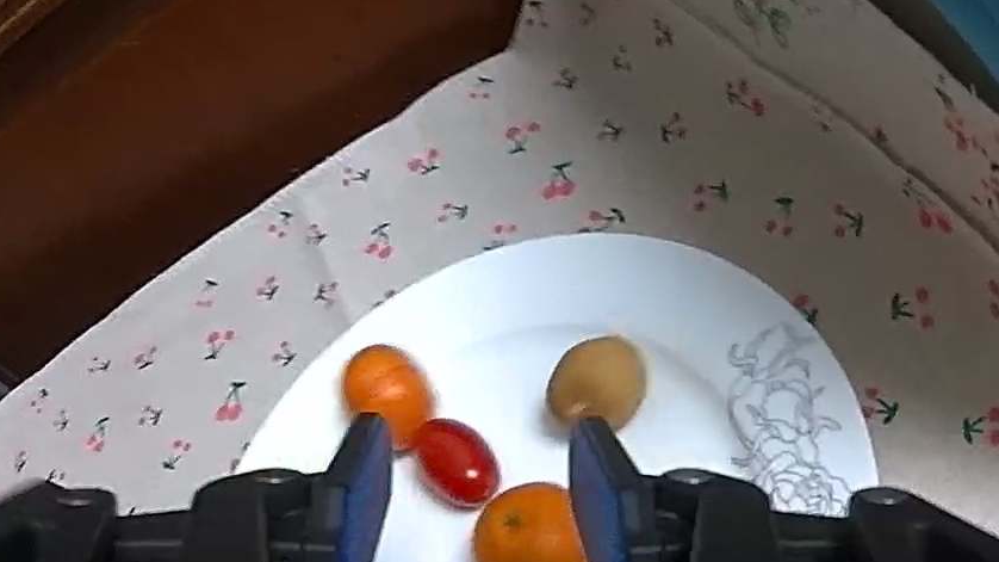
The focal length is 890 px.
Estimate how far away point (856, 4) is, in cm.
19.9
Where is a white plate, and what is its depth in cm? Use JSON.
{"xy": [752, 396], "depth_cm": 22.6}
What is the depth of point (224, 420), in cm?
33.4
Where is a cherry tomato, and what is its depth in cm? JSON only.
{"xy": [460, 467], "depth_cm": 24.8}
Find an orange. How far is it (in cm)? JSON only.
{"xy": [527, 548], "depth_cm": 21.1}
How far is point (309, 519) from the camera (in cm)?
10.1
